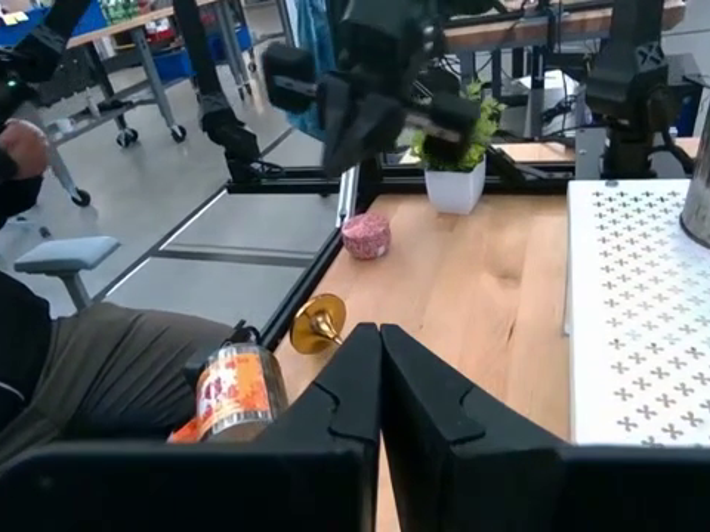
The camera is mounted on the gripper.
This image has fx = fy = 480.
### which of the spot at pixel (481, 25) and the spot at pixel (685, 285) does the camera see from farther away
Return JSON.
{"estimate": "spot at pixel (481, 25)"}

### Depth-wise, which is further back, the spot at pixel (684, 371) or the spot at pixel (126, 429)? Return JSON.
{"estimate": "spot at pixel (126, 429)"}

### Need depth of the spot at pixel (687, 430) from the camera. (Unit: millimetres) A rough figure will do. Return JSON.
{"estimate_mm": 193}

